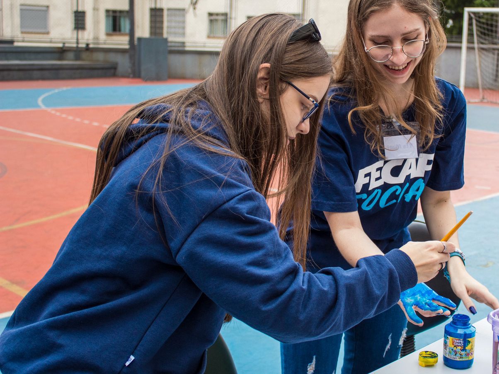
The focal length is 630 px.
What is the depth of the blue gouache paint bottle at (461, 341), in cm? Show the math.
Edge pixels: (461, 313), (457, 369)
Real size ≈ 13.3 cm
Apparent size = √((461 − 457)² + (369 − 313)²) = 56 px
Distance from the camera = focal length × real size / apparent size = 630 × 13.3 / 56 = 149.6 cm
